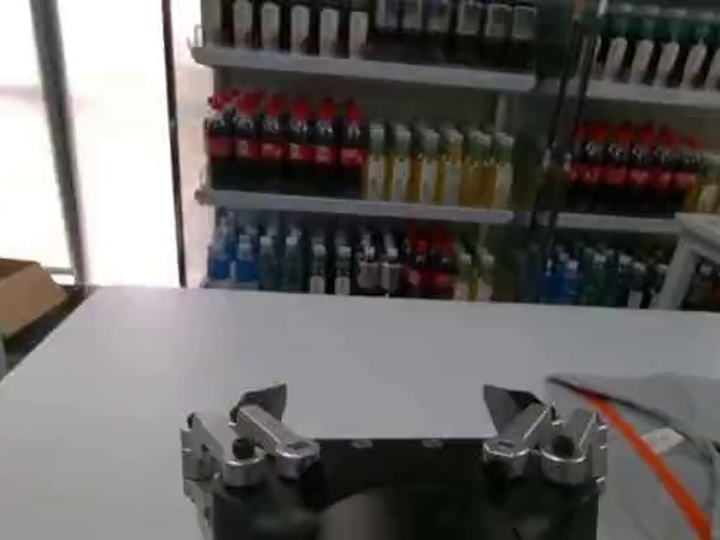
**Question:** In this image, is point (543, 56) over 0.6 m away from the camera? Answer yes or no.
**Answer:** yes

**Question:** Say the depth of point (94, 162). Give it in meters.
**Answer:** about 1.91 m

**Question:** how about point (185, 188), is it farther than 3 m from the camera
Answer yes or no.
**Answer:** no

